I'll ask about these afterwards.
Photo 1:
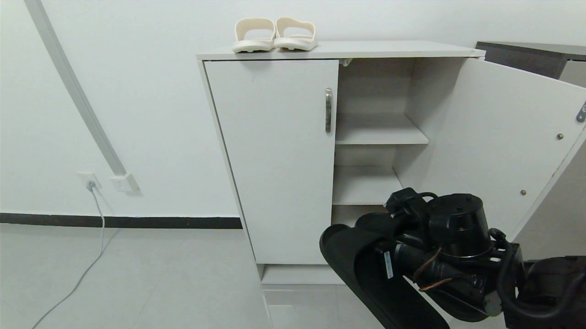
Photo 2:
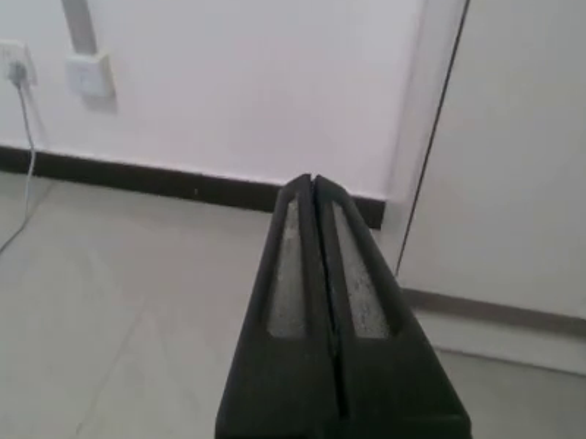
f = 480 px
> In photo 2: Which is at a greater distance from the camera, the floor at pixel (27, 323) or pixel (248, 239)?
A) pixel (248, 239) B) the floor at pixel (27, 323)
A
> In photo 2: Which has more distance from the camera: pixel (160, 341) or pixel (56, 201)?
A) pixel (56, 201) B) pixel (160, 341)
A
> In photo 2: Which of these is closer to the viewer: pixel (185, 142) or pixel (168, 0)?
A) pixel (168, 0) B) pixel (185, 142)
A
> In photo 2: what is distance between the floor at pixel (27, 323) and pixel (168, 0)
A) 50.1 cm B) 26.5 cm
A
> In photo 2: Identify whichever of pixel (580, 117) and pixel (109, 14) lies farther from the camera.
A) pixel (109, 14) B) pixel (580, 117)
A
